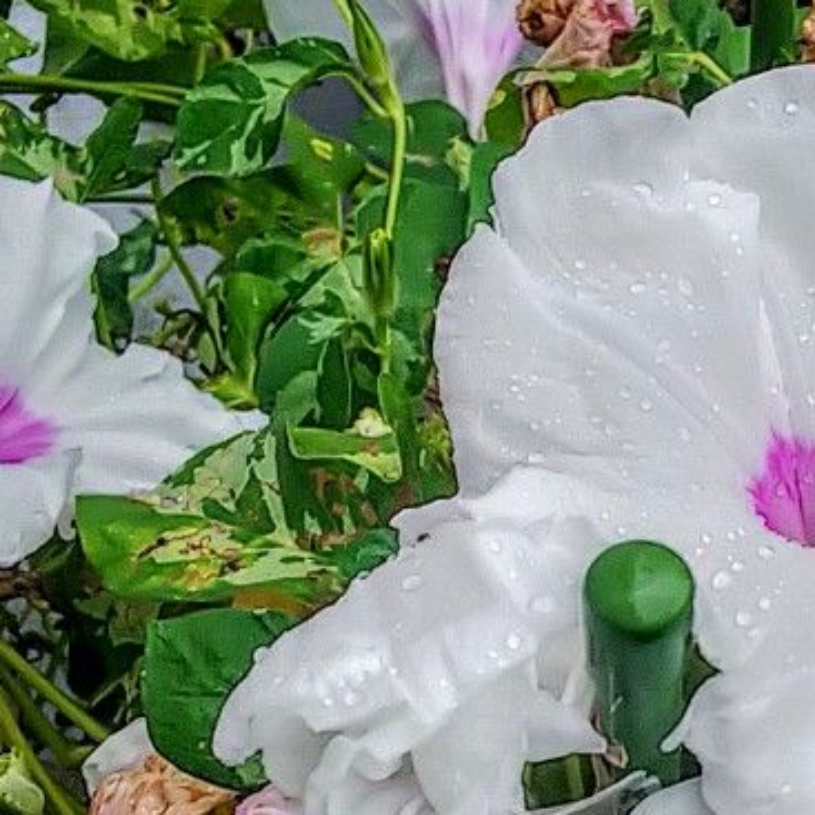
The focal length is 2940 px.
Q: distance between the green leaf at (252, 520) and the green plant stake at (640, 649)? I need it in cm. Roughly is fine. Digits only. 10
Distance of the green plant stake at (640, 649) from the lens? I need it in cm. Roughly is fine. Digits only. 30
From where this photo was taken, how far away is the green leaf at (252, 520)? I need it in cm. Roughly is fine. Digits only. 39
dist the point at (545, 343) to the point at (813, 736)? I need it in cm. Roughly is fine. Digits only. 5
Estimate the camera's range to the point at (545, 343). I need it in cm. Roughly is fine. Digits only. 33
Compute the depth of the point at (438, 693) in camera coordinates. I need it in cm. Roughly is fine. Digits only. 30
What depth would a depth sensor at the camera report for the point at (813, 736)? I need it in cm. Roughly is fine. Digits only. 31
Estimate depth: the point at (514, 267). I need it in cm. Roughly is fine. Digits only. 33
